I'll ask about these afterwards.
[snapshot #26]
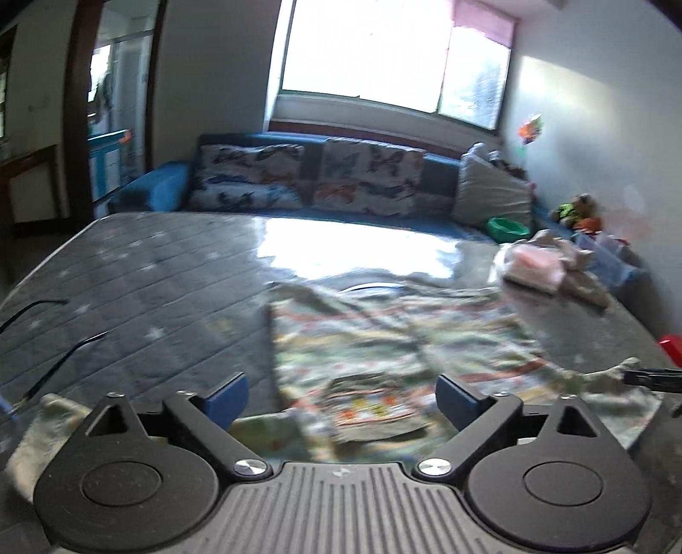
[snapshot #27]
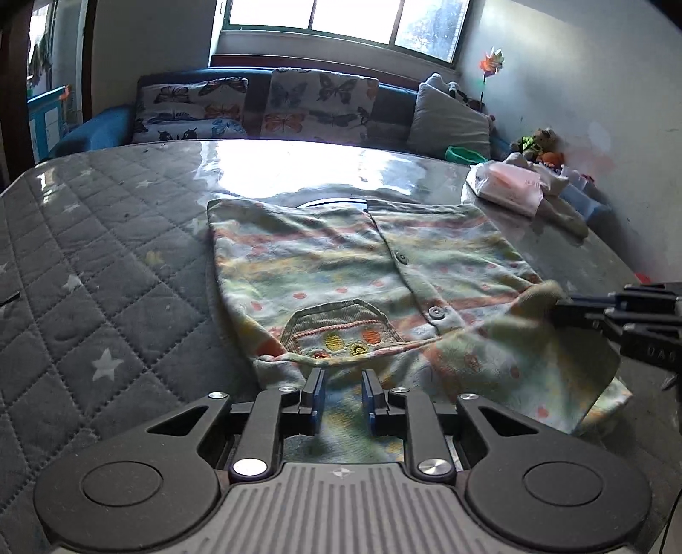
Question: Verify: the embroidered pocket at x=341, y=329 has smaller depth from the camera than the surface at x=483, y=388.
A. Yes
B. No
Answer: B. No

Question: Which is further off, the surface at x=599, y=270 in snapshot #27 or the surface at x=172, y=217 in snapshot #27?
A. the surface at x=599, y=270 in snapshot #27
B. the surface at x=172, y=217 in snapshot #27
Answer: A. the surface at x=599, y=270 in snapshot #27

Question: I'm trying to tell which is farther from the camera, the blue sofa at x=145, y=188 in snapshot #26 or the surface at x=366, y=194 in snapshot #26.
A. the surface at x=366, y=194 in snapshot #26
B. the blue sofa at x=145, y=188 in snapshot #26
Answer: A. the surface at x=366, y=194 in snapshot #26

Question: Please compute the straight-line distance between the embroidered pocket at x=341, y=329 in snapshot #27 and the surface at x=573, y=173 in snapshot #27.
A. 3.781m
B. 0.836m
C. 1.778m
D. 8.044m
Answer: C. 1.778m

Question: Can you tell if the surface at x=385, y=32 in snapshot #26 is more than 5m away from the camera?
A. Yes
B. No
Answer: B. No

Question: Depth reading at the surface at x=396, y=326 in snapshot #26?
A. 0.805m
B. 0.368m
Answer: B. 0.368m

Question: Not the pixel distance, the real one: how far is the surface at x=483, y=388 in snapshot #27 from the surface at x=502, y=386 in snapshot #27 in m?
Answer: 0.015m

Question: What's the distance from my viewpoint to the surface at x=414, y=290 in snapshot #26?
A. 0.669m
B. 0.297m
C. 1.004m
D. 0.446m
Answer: D. 0.446m

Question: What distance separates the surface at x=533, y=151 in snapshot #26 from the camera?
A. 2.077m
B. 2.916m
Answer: A. 2.077m

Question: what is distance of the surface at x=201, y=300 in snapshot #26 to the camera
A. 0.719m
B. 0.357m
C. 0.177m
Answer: B. 0.357m

